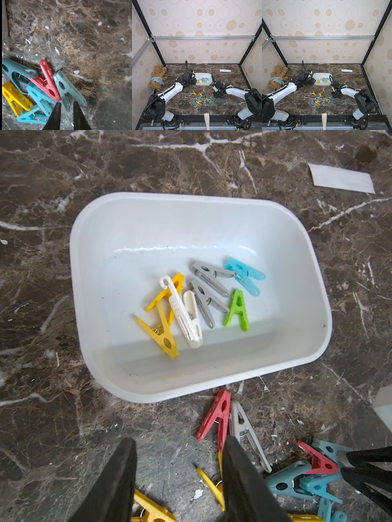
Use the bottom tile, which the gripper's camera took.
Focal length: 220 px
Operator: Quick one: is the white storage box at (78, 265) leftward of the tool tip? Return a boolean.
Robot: True
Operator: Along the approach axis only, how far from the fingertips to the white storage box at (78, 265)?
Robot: Approx. 10.2 cm.
